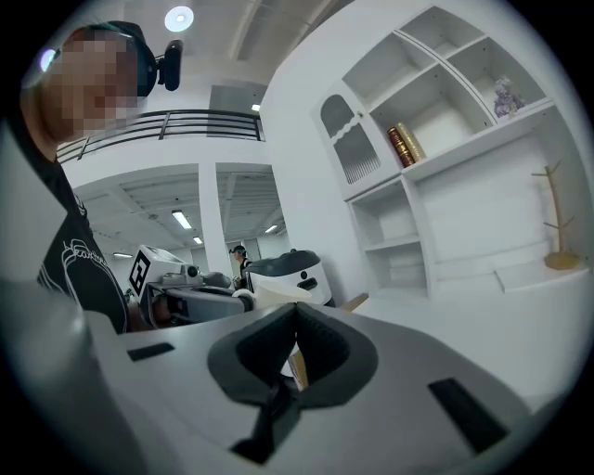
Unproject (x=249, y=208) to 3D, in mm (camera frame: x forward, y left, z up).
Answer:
(3773, 1341, 763)

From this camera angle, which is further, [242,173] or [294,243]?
[242,173]

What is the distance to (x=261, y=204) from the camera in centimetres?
377.7

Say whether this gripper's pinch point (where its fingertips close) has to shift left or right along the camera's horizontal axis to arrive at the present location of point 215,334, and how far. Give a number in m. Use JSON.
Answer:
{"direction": "left", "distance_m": 0.032}

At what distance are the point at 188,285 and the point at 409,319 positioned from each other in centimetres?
60.8

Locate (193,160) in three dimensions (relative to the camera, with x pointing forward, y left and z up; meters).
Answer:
(1.370, 1.272, 0.928)

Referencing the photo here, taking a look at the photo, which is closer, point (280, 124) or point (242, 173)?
point (280, 124)

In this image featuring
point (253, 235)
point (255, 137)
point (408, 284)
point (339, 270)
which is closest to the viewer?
point (408, 284)

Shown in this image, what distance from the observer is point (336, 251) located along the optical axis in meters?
1.127

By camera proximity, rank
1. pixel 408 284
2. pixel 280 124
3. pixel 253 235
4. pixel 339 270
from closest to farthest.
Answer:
pixel 408 284, pixel 339 270, pixel 280 124, pixel 253 235

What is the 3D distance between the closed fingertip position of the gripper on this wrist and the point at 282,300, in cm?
6.2

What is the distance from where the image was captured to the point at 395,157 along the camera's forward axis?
44.6 centimetres

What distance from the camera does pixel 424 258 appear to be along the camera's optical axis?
40.8 centimetres

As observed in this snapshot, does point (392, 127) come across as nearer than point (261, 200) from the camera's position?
Yes

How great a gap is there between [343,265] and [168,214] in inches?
155.12

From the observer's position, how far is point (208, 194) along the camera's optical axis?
1403 millimetres

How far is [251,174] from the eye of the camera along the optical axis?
230.5 cm

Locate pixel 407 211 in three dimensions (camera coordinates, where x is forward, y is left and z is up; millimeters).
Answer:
(622, -583, 124)

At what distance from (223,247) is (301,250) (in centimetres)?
89.8

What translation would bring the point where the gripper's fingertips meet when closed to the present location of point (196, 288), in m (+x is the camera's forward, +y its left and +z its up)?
(0.066, 0.141, -0.026)

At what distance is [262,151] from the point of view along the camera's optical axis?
6.248ft

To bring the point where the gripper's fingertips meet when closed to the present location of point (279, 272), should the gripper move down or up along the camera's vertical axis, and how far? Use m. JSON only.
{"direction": "down", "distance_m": 0.177}

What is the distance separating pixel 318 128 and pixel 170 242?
217.30 inches

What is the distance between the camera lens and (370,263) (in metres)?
0.646

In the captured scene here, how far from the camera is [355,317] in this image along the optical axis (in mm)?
73

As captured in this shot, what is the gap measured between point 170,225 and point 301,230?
409.9 cm

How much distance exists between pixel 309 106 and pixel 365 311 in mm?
1669
